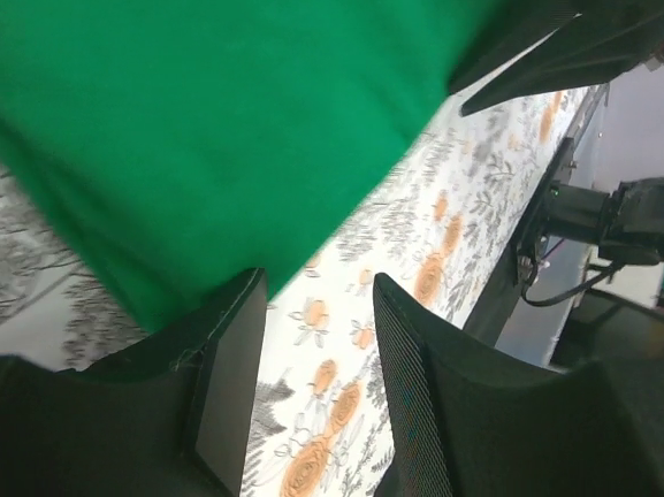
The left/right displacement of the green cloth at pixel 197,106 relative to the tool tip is 36 mm to the left.
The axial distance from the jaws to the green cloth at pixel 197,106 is 32 mm.
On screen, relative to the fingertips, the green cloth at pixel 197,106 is higher.
